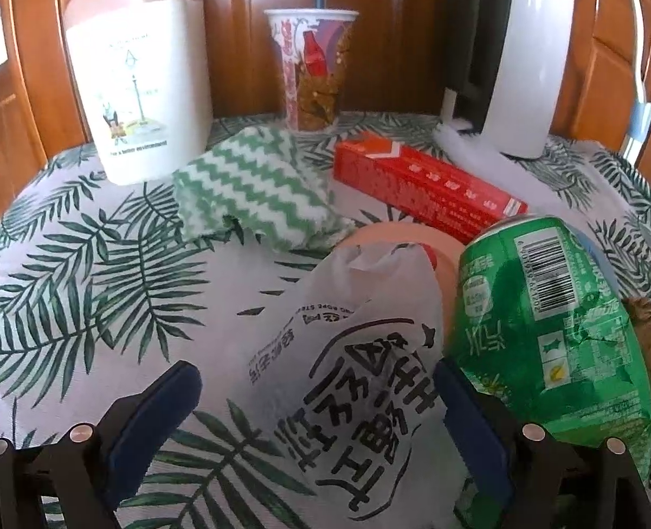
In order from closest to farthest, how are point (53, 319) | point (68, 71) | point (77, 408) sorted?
point (77, 408), point (53, 319), point (68, 71)

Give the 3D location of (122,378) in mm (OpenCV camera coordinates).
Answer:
(-95, 53, 130)

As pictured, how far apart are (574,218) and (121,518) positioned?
1.264 feet

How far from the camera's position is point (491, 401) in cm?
7.9

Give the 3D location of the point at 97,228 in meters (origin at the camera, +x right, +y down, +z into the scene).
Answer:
(-0.169, -0.029, 0.208)

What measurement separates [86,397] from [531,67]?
45.1 centimetres

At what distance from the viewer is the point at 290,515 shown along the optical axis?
0.097 meters

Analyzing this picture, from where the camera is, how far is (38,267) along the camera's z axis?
0.177m

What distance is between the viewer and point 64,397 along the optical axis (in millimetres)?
117

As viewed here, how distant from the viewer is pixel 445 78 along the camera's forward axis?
279 mm

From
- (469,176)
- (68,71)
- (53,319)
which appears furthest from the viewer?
(68,71)

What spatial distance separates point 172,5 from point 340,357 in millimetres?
256

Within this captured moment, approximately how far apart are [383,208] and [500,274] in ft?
0.405

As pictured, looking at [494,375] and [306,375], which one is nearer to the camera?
[306,375]

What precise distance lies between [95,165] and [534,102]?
0.486 m

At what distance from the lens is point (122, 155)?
23.1 centimetres

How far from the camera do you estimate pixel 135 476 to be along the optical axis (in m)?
0.061

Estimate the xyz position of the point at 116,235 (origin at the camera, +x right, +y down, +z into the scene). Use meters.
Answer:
(-0.147, -0.022, 0.204)

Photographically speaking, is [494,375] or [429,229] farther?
[429,229]

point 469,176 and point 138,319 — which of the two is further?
point 469,176

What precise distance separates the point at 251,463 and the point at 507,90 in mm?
382

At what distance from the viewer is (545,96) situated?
0.927 ft

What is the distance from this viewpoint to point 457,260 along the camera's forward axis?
0.180 meters
